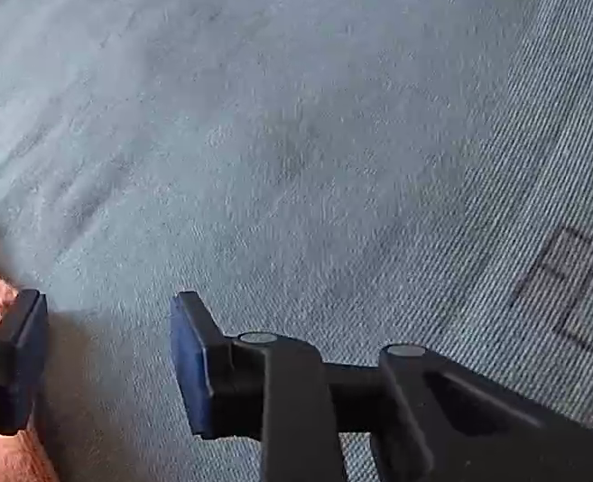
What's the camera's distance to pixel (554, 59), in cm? 19.7 cm
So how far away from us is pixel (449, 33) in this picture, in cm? 22.5 cm
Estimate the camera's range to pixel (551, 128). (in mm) 184 mm
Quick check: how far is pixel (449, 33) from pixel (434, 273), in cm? 9.4 cm
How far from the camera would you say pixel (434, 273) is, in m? 0.178 m
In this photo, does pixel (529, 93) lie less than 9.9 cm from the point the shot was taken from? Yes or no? no
